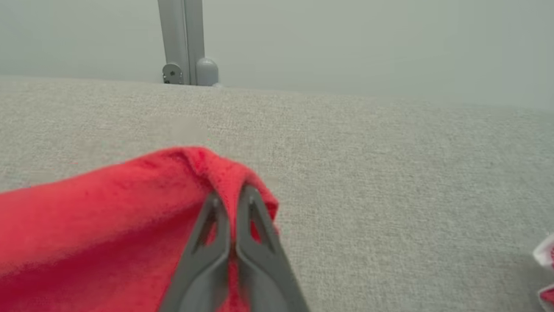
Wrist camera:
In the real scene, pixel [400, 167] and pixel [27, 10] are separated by 64.2 cm, point to point.
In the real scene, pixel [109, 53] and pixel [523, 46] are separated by 66.8 cm, point to point.
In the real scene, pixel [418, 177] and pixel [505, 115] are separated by 15.2 cm, point to point.
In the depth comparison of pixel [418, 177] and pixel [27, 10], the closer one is pixel [418, 177].
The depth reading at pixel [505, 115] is 35.5 cm.
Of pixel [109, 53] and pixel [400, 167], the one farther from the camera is pixel [109, 53].
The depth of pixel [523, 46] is 61.4 cm.
